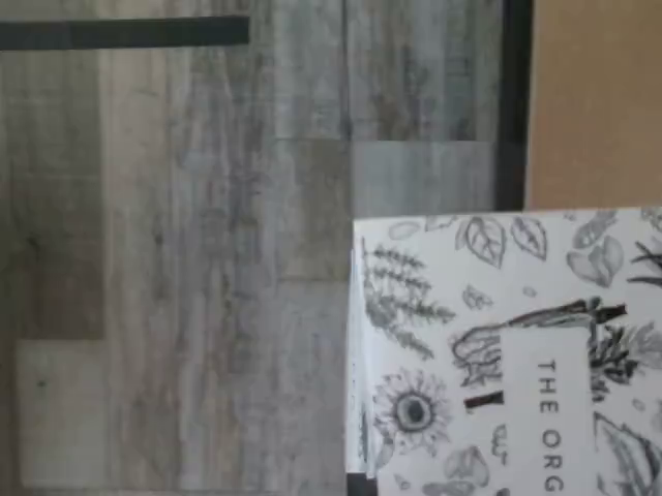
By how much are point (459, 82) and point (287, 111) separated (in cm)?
11.8

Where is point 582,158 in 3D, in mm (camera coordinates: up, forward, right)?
(56, 350, 136)

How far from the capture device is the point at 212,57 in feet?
1.374

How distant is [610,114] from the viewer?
1.140ft

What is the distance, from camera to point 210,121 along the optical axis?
42.3 centimetres

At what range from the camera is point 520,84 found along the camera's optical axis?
40.6 centimetres

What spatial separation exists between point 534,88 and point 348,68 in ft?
0.422

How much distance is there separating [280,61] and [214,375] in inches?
8.67

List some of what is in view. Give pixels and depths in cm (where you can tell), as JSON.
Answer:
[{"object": "white box", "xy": [497, 352]}, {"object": "tan board", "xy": [595, 103], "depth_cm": 34.7}]

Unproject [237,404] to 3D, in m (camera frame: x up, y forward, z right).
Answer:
(-0.102, 0.439, -0.072)

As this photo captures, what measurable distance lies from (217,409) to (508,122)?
0.281 m

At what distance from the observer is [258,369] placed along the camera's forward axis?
437mm

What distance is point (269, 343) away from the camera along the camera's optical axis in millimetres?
436

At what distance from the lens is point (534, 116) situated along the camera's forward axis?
1.144 feet

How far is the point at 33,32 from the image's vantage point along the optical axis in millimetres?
420
